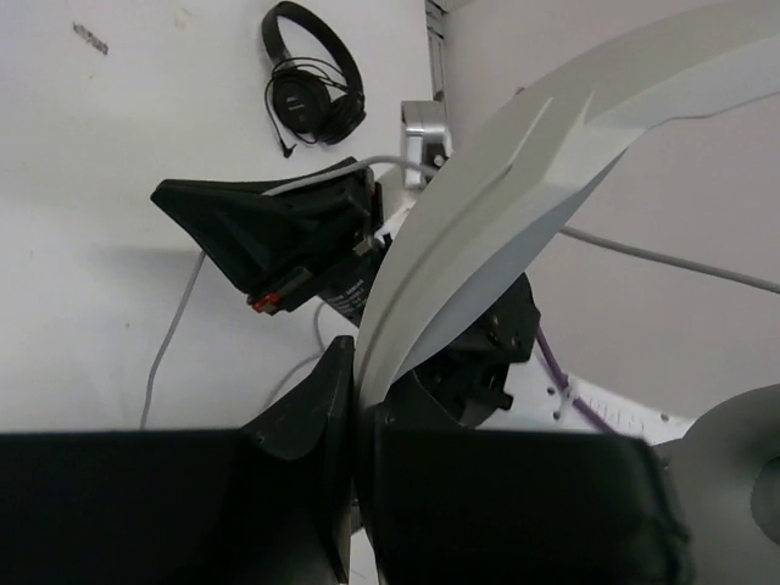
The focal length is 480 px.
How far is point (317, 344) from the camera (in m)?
0.607
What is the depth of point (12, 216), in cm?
37.7
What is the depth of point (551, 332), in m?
0.825
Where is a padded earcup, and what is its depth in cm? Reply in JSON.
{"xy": [299, 94], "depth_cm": 55.6}
